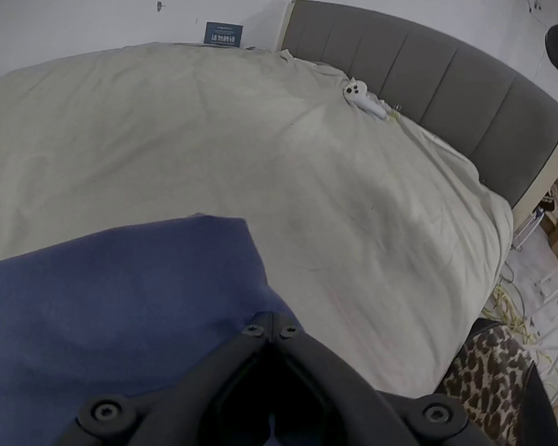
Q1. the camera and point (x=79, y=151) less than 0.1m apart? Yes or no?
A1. no

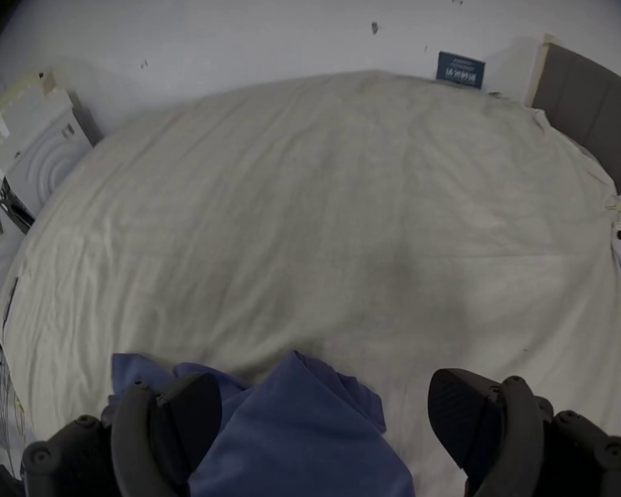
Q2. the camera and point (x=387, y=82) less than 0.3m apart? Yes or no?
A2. no

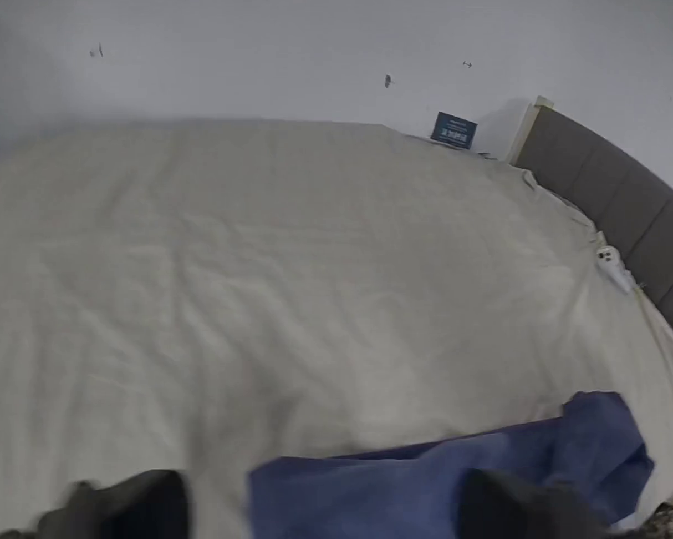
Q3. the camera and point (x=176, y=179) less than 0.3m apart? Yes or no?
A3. no

